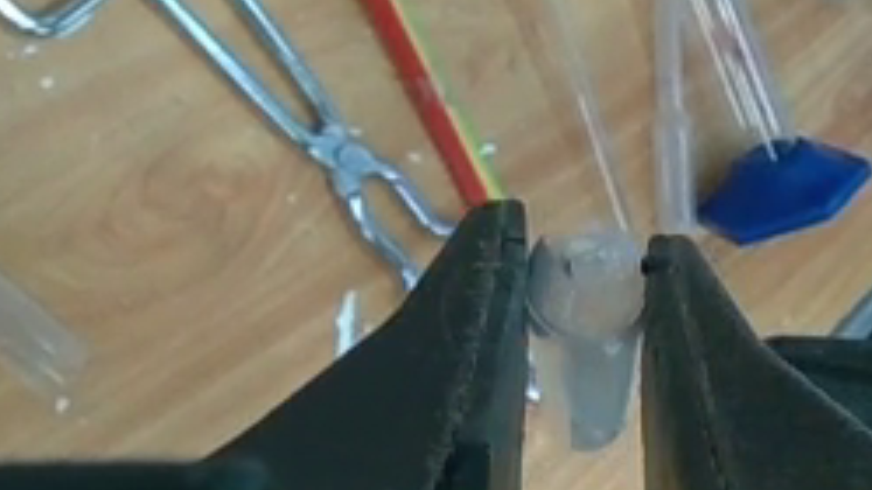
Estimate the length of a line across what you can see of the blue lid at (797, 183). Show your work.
Physical size ≈ 5.7 cm
Opposite edges: (697, 212), (869, 163)
Apparent size = √((869 − 697)² + (212 − 163)²) = 179 px
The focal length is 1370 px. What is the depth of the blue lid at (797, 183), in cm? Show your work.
Distance from the camera = focal length × physical size ÷ apparent size = 1370 × 5.7 ÷ 179 = 43.6 cm
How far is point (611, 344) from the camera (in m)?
0.141
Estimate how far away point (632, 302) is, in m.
0.140
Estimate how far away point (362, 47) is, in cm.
34.4
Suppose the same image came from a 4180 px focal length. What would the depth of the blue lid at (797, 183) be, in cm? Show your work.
Distance from the camera = focal length × physical size ÷ apparent size = 4180 × 5.7 ÷ 179 = 133.1 cm
